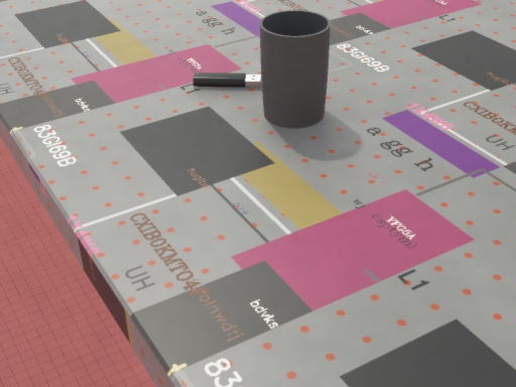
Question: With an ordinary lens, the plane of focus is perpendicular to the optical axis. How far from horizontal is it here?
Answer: 55°

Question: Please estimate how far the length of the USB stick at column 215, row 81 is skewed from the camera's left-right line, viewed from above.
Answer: 4°

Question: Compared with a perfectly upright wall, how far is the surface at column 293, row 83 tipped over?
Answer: 2°

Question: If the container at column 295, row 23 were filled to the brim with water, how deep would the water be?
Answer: 62 mm

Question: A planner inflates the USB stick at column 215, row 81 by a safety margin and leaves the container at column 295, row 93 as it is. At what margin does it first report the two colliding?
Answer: 25 mm

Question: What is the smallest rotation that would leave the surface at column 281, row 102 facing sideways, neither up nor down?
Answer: 3°

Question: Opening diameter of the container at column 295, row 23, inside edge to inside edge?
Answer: 45 mm

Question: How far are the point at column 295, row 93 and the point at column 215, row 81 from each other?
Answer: 92 mm

